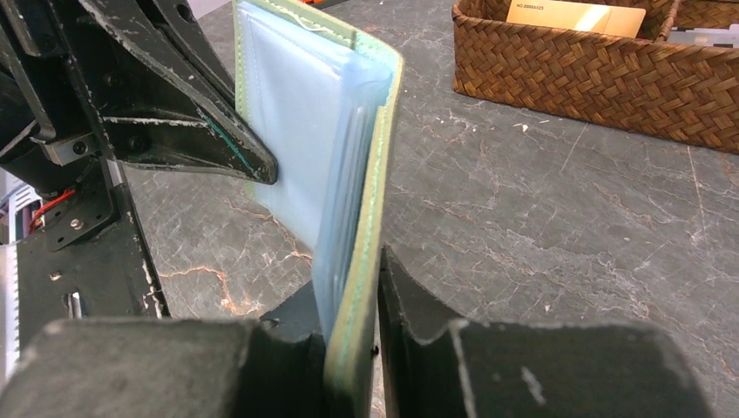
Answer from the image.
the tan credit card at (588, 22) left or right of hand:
Right.
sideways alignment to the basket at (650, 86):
Right 7.8 inches.
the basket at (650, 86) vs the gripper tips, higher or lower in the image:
Higher.
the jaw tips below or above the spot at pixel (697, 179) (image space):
Below.
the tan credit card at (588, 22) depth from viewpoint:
12.8 inches.
